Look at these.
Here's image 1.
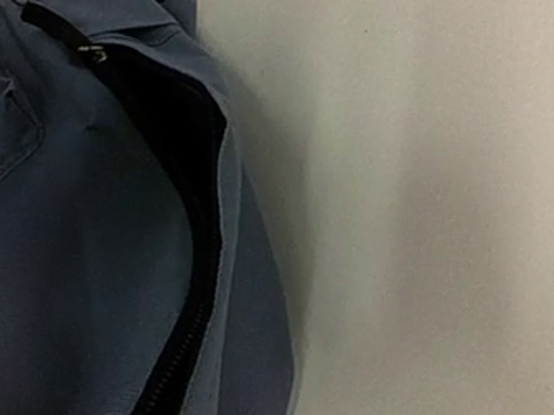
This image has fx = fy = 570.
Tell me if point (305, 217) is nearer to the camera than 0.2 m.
Nope
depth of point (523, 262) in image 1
Its depth is about 0.221 m.
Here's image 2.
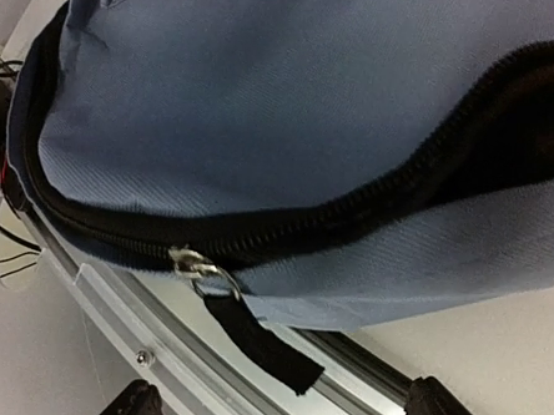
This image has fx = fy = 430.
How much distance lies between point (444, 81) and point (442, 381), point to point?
Approximately 0.138 m.
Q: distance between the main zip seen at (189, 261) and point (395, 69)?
Approximately 0.099 m.
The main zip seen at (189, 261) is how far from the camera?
Looks like 0.096 m.
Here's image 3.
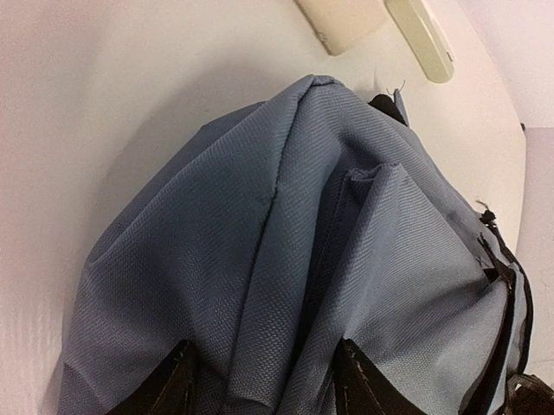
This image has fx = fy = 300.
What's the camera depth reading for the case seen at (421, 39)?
Roughly 0.225 m.
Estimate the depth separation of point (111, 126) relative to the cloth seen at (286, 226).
0.031 m more distance.
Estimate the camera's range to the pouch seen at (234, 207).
The pouch seen at (234, 207) sits about 0.094 m away.
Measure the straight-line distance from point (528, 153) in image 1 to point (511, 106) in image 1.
0.024 m
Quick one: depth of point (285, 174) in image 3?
About 0.091 m.
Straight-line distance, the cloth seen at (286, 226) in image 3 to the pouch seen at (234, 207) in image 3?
About 0.018 m apart.
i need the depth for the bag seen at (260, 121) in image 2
0.159 m from the camera.
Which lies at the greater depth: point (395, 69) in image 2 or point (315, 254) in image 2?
point (395, 69) in image 2
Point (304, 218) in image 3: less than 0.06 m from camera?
Nope
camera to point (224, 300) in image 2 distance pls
About 0.102 m.
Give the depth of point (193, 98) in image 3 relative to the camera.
The depth is 0.139 m.
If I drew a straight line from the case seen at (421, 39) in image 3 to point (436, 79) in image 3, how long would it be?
They're about 0.049 m apart.
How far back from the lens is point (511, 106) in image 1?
Looks like 0.243 m.
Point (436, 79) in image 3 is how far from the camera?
Around 0.253 m.
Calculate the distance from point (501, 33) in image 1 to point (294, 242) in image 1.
About 0.144 m.
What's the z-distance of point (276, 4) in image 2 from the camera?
Roughly 0.165 m.
